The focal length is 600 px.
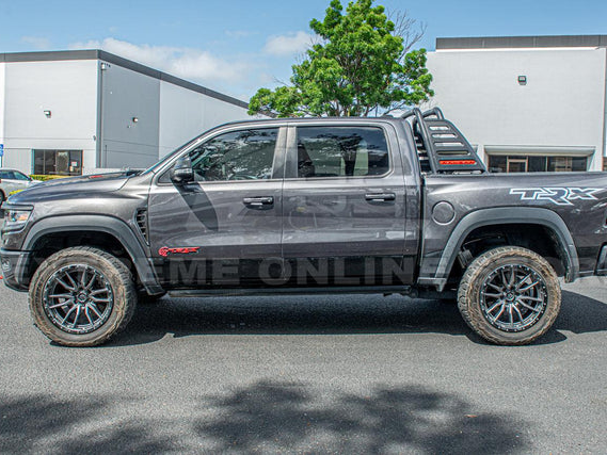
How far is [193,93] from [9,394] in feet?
139

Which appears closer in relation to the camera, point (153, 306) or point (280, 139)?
point (280, 139)

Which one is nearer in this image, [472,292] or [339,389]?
[339,389]

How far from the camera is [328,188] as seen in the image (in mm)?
5079

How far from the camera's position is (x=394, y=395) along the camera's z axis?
3.99 m

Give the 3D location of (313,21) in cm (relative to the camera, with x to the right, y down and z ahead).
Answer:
(42, -887, 2581)

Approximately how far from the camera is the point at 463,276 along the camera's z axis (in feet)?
16.9

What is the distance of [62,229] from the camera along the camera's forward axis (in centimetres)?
503

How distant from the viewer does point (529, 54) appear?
94.2ft

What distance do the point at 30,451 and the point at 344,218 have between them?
9.38 ft

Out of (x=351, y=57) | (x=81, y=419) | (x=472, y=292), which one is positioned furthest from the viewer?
(x=351, y=57)

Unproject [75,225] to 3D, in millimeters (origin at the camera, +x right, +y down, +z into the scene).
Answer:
(-1890, -18, 5008)

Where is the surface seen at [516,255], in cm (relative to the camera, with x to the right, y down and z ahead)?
(182, 24, 507)

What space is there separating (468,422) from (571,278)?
219 centimetres

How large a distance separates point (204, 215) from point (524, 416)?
9.52 ft

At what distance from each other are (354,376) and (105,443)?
71.6 inches

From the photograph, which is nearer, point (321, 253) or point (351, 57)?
point (321, 253)

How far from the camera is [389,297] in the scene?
714 cm

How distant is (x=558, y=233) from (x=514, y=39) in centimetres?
2701

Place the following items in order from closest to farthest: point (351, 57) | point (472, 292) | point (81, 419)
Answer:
point (81, 419)
point (472, 292)
point (351, 57)

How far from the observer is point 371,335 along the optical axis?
5.50 m

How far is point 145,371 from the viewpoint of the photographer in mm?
4504

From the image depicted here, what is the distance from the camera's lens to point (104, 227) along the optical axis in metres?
5.01
